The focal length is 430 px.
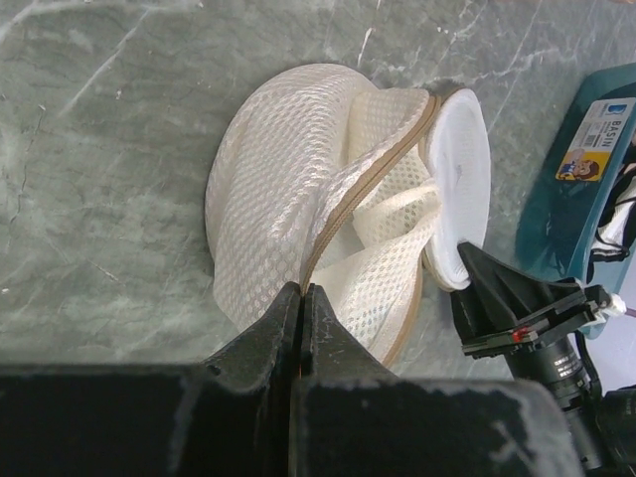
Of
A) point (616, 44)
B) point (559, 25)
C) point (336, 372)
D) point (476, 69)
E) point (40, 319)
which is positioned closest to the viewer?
point (336, 372)

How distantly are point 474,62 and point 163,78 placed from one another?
28.2 cm

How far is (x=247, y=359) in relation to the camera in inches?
3.23

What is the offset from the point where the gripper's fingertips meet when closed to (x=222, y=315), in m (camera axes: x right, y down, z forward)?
(-0.050, 0.025, 0.092)

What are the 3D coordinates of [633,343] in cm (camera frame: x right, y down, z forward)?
(49.3, 16.4, 65.5)

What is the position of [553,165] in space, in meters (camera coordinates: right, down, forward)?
(0.285, -0.088, 0.513)

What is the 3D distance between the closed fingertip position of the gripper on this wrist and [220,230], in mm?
73

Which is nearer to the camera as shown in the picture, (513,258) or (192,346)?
(192,346)

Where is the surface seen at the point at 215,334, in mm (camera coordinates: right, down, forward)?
(-57, 54, 240)

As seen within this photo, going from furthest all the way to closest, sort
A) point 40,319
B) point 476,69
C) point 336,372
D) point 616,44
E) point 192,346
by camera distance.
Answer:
1. point 616,44
2. point 476,69
3. point 192,346
4. point 40,319
5. point 336,372

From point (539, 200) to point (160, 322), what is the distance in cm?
46.1

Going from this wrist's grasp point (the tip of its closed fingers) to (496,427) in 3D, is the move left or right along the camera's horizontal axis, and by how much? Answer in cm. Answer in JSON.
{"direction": "right", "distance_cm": 1.7}

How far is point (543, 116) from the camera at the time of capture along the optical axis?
49.6cm

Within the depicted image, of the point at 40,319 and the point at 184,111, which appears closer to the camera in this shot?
the point at 40,319

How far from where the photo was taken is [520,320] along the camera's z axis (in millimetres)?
342

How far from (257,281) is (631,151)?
0.541m

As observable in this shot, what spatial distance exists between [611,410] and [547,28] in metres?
0.383

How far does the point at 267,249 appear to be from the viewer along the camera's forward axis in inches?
6.93

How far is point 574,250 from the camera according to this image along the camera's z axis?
1.512ft

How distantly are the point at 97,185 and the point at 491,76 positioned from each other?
354mm

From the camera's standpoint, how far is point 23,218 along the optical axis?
0.167 metres

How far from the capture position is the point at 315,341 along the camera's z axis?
3.60 inches

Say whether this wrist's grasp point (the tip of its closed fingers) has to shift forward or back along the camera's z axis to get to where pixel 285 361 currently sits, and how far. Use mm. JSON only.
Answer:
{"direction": "back", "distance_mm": 66}

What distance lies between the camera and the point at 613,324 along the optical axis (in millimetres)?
678

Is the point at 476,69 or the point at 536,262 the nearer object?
the point at 476,69

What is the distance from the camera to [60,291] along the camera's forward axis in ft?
0.594

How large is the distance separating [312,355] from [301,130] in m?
0.144
